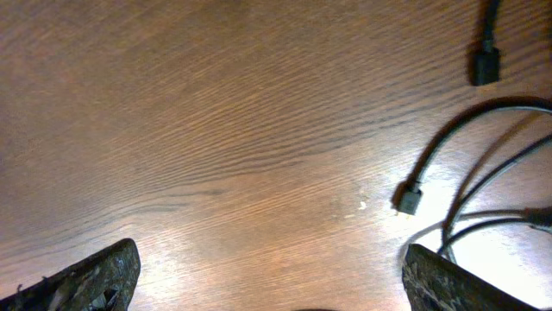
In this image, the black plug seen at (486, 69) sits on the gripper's right.
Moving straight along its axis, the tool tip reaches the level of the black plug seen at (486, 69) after 117 millimetres.
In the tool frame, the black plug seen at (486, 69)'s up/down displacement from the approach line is 46 millimetres up.
